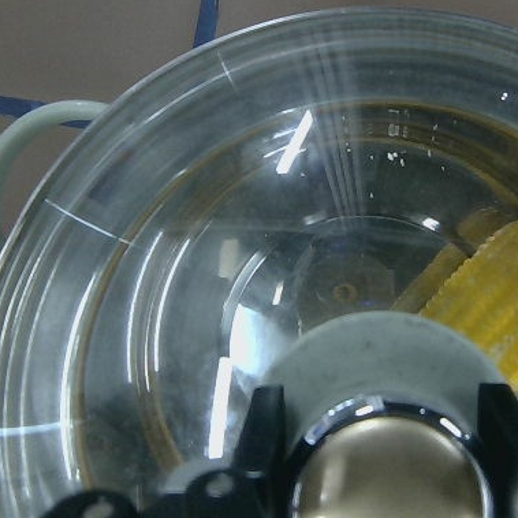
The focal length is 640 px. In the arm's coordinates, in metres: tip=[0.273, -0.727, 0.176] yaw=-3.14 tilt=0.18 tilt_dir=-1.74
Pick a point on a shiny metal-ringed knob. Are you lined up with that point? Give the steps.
Shiny metal-ringed knob: pixel (386, 485)
Spot straight below the gripper: (380, 418)
Offset right in the image ≈ -0.002 m
Offset up in the image ≈ -0.005 m
Image right, in the arm's axes = (cos(yaw), sin(yaw)) = (cos(-3.14), sin(-3.14)) = (-1.000, -0.002)
Image up, in the arm's axes = (-sin(yaw), cos(yaw)) = (0.002, -1.000)
Move = offset right · image right + offset up · image up = -0.002 · (-1.000, -0.002) + (-0.005) · (0.002, -1.000) = (0.002, 0.005) m
Goal = tip + move = (0.273, -0.727) + (0.002, 0.005) = (0.275, -0.722) m
Distance to move = √(0.002² + 0.005²) = 0.005 m
Lined up (within 0.02 m)? 0.005 < 0.02, so yes
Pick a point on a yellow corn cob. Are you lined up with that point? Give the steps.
Yellow corn cob: pixel (517, 293)
Spot straight below the gripper: (380, 418)
Offset right in the image ≈ 0.060 m
Offset up in the image ≈ 0.023 m
Image right, in the arm's axes = (cos(yaw), sin(yaw)) = (cos(-3.14), sin(-3.14)) = (-1.000, -0.002)
Image up, in the arm's axes = (-sin(yaw), cos(yaw)) = (0.002, -1.000)
Move = offset right · image right + offset up · image up = 0.060 · (-1.000, -0.002) + 0.023 · (0.002, -1.000) = (-0.060, -0.023) m
Goal = tip + move = (0.273, -0.727) + (-0.060, -0.023) = (0.213, -0.750) m
Distance to move = √((-0.060)² + (-0.023)²) = 0.064 m
Lined up (within 0.02 m)? 0.064 ≥ 0.02, so no
